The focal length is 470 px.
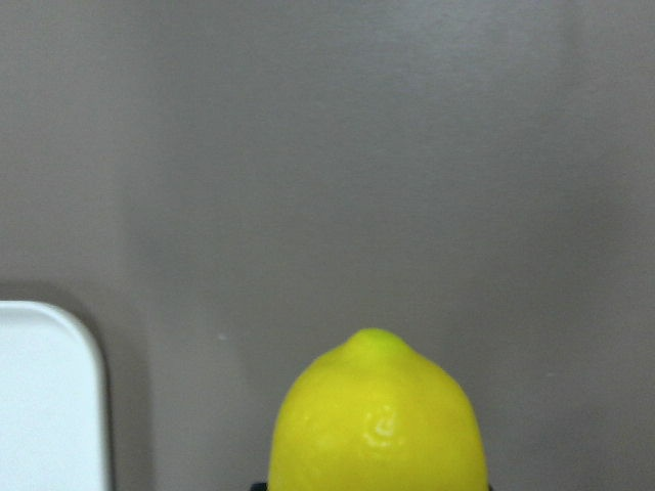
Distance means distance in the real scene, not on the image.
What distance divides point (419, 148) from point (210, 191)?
0.311 ft

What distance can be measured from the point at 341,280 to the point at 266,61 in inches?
4.04

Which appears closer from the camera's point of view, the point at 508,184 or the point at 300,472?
the point at 300,472

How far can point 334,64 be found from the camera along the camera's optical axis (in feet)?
0.677

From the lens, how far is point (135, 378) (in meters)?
0.221

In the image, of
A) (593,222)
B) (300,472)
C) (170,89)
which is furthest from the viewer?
(170,89)

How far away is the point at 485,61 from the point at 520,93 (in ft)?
0.065

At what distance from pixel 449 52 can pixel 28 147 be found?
199 millimetres

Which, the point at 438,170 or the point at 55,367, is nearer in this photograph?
the point at 438,170

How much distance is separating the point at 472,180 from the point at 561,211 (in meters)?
0.038

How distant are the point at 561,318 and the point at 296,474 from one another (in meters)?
0.136

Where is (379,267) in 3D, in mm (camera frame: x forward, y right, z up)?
(207, 22, -10)

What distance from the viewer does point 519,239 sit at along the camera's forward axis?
0.199m

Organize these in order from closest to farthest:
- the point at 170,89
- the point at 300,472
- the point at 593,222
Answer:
the point at 300,472, the point at 593,222, the point at 170,89

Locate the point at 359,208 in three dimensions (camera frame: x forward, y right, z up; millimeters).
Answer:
(207, 14, 16)

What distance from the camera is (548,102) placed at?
19.6 cm

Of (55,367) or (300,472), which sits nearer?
(300,472)

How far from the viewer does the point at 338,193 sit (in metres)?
0.208

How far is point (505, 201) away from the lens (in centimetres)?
20.0

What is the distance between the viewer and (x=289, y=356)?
8.37 inches

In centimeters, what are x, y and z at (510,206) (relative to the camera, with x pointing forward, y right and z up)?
(19.9, 7.6, 1.6)

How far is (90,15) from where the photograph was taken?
219mm

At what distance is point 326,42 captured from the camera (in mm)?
206
